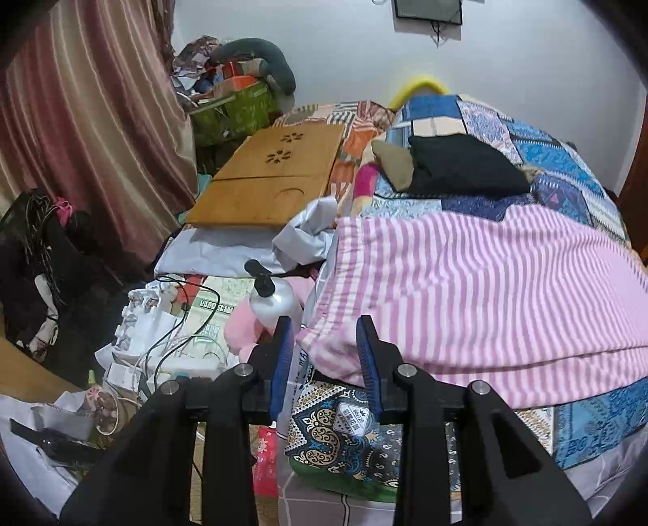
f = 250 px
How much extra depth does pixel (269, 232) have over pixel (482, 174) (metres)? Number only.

0.176

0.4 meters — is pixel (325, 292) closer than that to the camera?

Yes

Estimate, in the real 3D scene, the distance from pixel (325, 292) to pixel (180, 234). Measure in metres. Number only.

0.603

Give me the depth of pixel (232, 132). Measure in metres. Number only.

1.304

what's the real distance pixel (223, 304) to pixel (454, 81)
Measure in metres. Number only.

1.725

